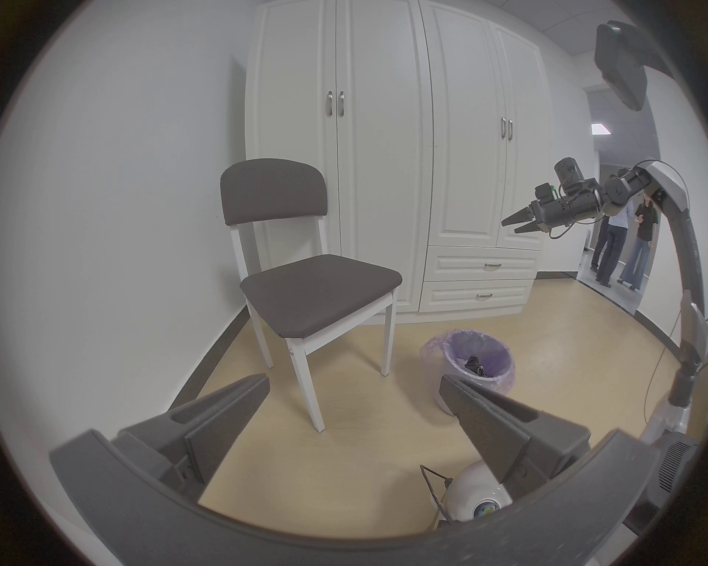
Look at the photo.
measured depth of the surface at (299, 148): 26.0 in
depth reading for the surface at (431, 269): 35.2 in
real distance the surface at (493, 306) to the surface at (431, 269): 20.5 in
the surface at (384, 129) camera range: 25.0 in
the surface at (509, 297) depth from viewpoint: 38.2 in
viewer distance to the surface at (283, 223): 31.0 in
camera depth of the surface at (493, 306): 39.1 in
